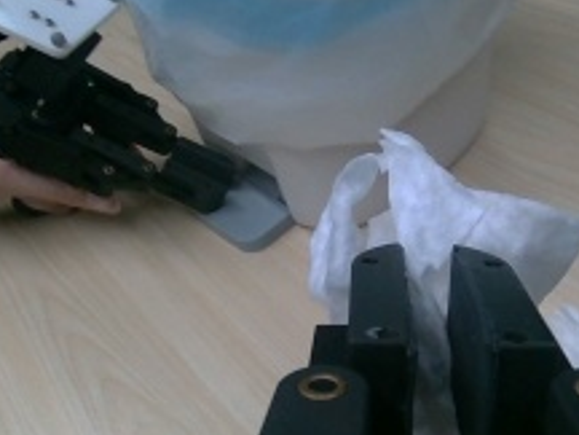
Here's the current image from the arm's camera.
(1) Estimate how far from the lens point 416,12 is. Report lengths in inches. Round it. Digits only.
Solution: 10
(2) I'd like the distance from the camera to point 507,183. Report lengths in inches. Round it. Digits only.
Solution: 14
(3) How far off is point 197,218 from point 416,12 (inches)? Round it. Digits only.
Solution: 8
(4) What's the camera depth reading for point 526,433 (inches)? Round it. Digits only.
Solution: 3
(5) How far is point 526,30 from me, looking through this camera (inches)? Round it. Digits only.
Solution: 19
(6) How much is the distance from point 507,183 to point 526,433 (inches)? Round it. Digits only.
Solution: 12
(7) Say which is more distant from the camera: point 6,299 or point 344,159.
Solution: point 6,299
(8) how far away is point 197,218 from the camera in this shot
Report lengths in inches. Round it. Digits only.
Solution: 15
